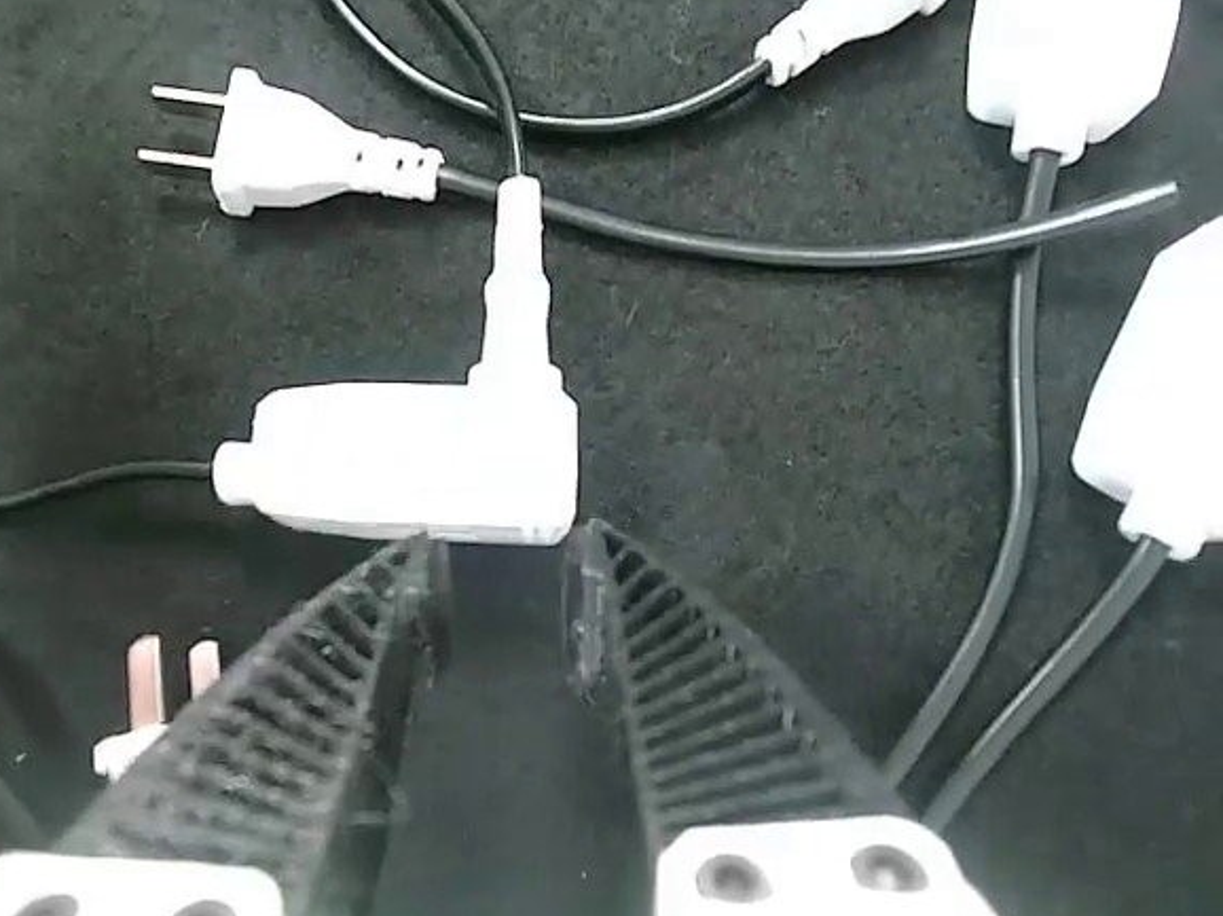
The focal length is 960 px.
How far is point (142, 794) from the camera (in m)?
0.085
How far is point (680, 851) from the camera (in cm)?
7.8
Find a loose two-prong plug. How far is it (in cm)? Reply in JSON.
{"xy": [282, 149], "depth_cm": 17.0}
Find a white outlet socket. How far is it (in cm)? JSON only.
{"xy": [396, 462], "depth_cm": 14.1}
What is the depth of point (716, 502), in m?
0.168
